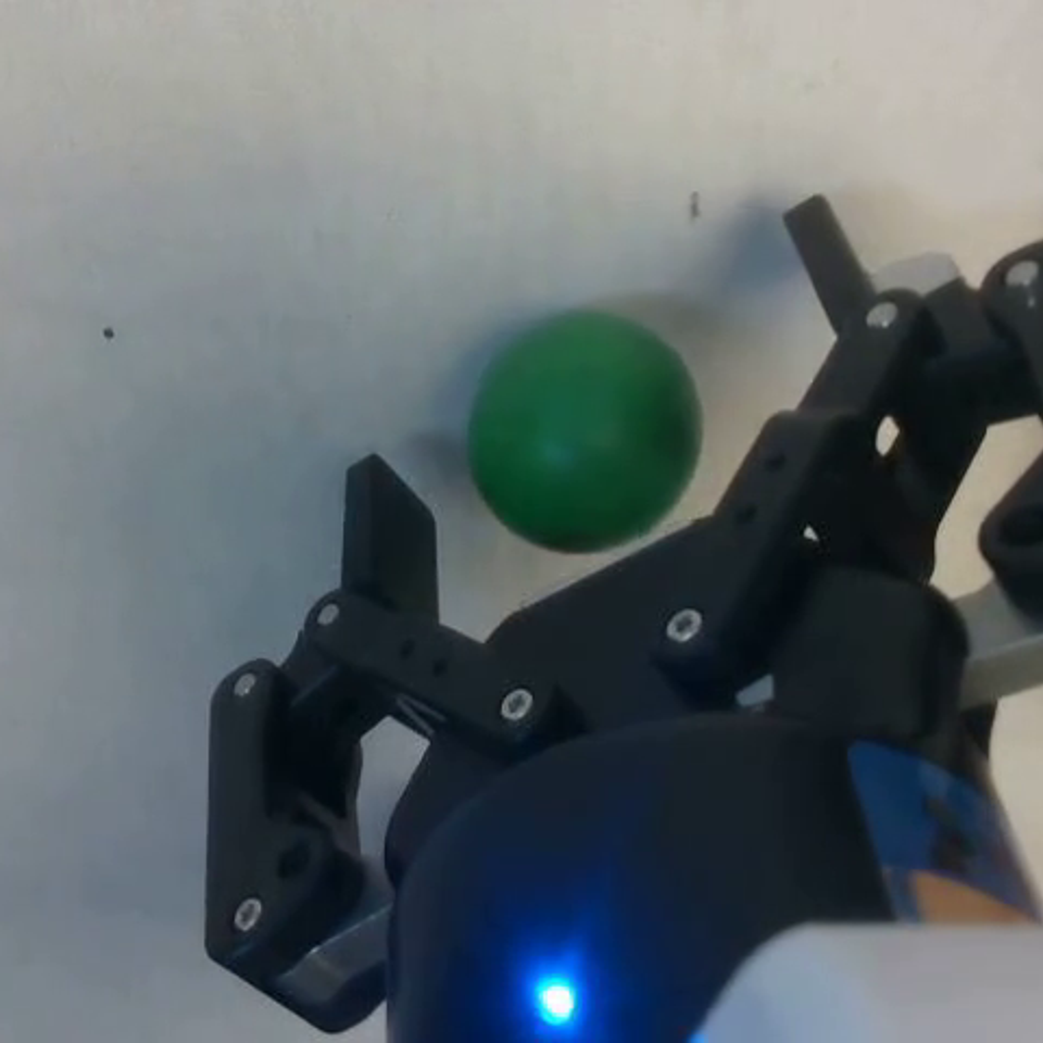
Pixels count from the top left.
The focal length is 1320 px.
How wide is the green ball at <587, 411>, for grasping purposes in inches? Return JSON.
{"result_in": 1.6}
